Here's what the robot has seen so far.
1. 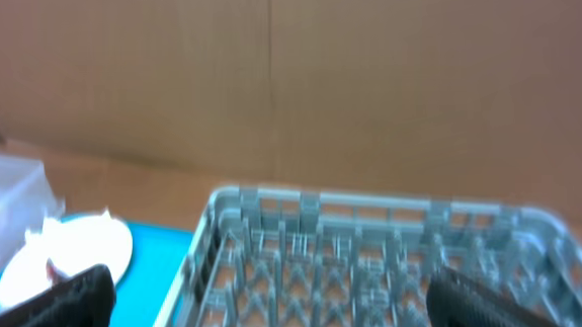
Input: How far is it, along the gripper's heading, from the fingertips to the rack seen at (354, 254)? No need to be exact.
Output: 32 cm.
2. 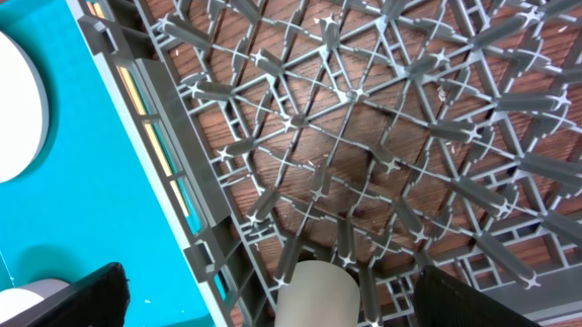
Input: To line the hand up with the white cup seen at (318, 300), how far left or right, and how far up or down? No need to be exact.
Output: Right 4 cm, down 14 cm.
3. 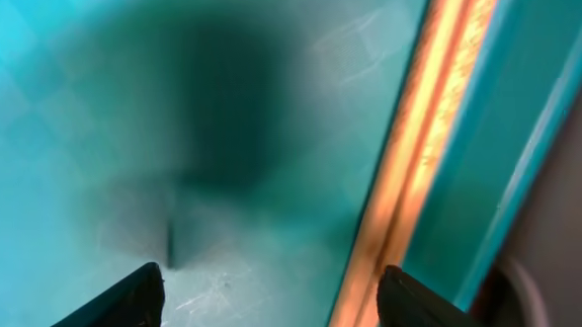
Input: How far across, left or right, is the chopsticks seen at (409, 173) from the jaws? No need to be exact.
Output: Right 4 cm.
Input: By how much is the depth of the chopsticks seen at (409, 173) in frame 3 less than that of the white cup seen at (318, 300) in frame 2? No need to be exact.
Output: 17 cm.
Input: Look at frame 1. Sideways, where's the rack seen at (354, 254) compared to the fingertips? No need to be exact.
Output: Right 13 cm.
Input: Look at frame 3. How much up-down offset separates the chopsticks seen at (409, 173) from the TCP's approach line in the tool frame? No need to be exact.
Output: Up 3 cm.
